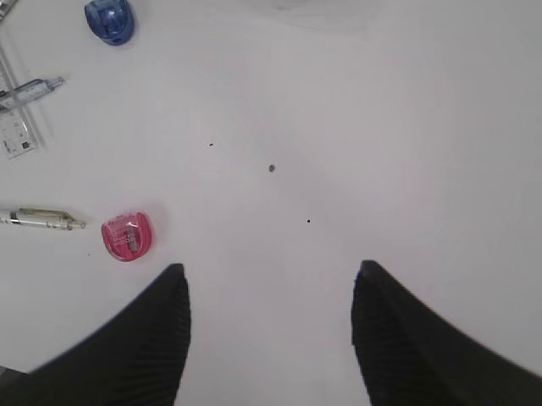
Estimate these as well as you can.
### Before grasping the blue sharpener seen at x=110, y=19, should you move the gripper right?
No.

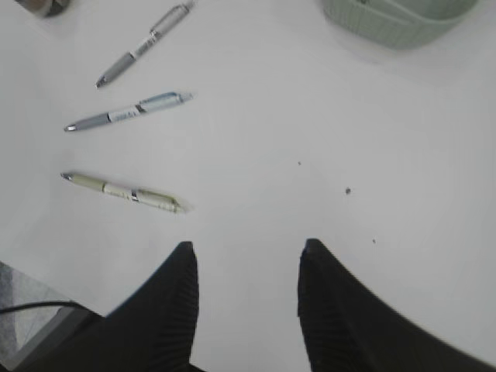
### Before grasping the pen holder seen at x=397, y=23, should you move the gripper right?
Yes.

